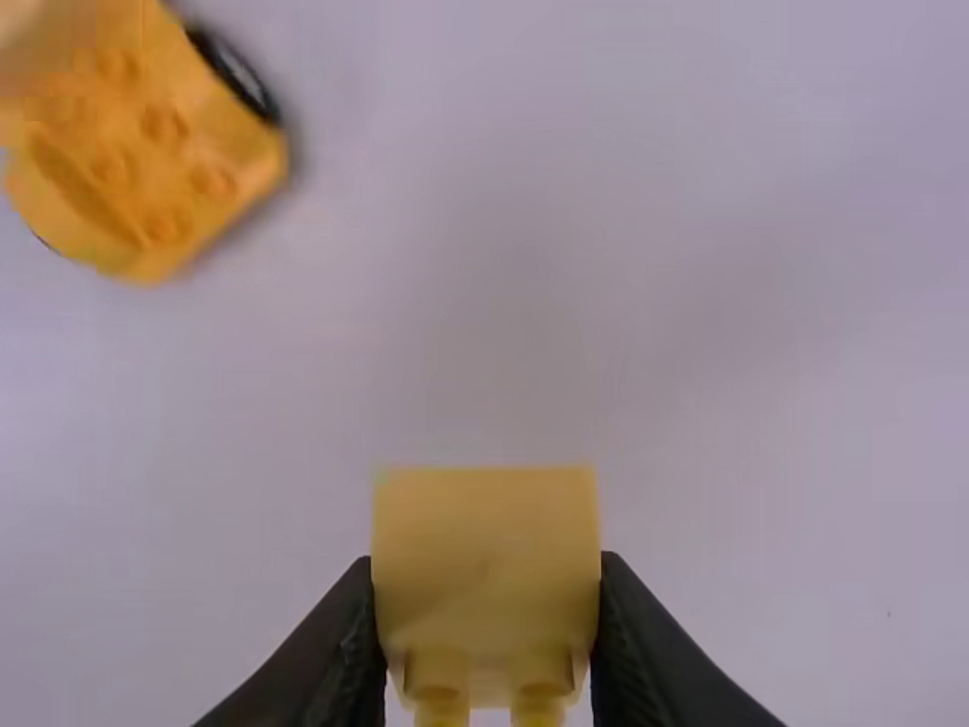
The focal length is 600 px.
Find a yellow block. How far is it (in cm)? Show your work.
Pixel: (486, 553)
Endpoints: (376, 597), (597, 597)
Size in the image = 597 - 376 = 221 px
Real size ≈ 3.0 cm
Distance = focal length · real size / size in the image = 600 · 3.0 / 221 = 8.1 cm
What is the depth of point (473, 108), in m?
0.152
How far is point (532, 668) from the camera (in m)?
0.083
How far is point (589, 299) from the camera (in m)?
0.168
